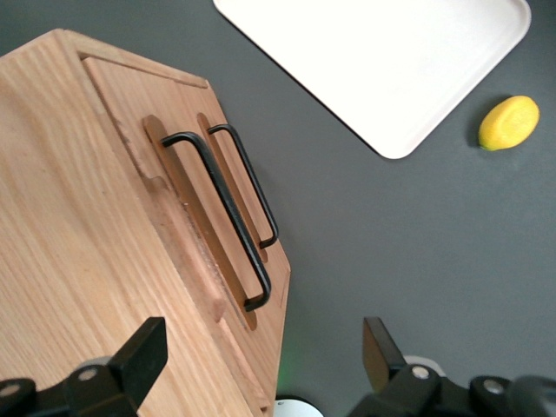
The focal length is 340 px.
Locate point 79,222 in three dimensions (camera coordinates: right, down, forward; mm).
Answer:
(-140, 10, 230)

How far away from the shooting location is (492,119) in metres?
0.47

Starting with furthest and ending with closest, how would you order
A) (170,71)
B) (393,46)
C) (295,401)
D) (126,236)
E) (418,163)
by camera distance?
(295,401) → (418,163) → (393,46) → (170,71) → (126,236)

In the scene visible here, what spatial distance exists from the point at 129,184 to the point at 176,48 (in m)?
0.37

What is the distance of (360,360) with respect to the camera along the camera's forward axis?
631 mm

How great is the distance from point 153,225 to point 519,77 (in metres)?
0.53

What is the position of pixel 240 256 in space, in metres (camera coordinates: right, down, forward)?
(-0.042, 0.048, 0.338)

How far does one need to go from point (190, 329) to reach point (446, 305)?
0.50 meters

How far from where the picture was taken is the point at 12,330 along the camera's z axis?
0.896 feet

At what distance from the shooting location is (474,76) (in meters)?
0.47

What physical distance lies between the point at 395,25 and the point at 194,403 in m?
0.51

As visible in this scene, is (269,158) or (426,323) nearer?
(269,158)

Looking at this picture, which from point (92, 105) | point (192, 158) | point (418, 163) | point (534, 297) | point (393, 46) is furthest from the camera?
point (534, 297)

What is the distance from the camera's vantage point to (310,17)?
47.2 centimetres

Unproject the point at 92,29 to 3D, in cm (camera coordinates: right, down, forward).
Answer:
(-29.0, -27.5, 50.7)

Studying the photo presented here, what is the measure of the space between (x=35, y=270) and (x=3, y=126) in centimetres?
10.6

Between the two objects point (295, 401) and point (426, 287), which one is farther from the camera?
point (295, 401)

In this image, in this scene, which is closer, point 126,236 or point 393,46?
point 126,236

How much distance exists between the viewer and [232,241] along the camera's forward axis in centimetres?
33.5

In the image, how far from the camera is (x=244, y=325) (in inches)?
11.33

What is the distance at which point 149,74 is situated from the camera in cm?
30.8

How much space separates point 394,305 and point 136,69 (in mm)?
533

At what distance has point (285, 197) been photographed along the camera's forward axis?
55.5 cm
